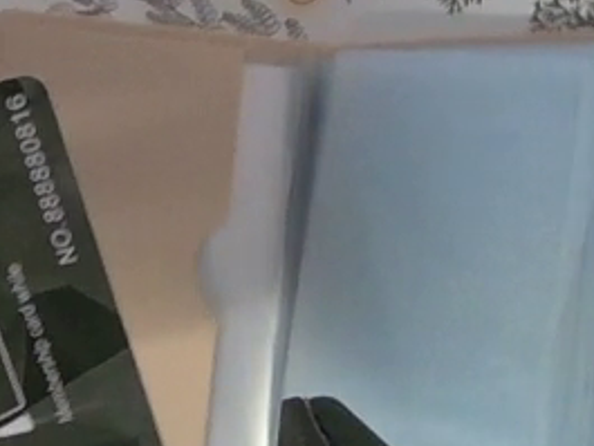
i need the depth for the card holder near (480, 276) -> 19.6 centimetres
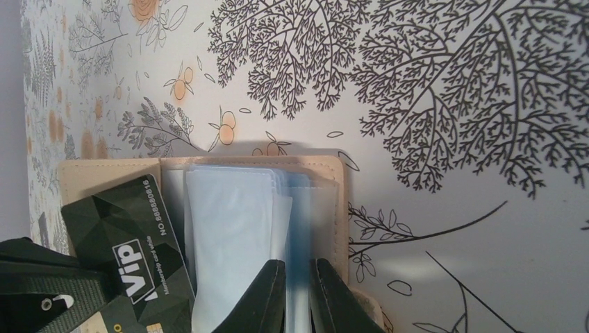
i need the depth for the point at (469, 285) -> 7.2 centimetres
